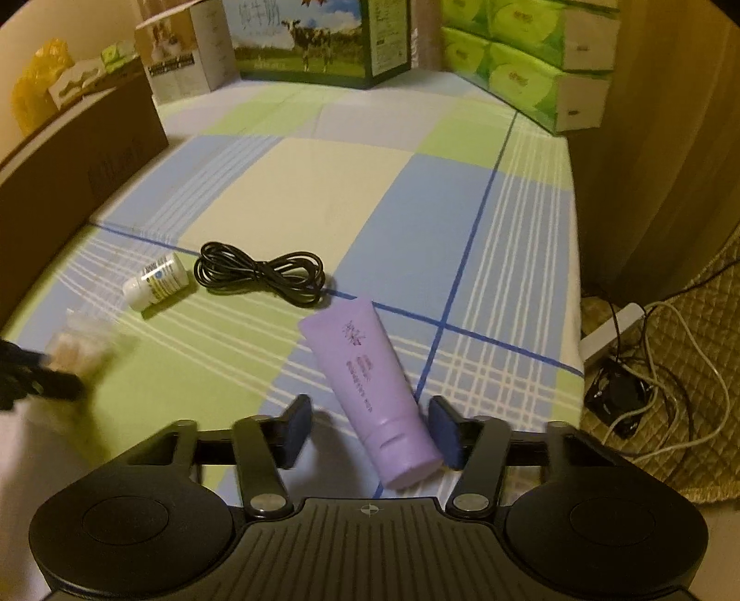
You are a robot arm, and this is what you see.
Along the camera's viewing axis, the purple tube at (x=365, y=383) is 157 mm out.
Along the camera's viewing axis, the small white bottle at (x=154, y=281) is 206 mm out.
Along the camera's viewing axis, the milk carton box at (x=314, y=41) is 360 mm out.
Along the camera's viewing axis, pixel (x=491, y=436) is 84 mm out.
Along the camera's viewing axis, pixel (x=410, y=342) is 192 mm out.
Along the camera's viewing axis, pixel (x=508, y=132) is 318 mm out.
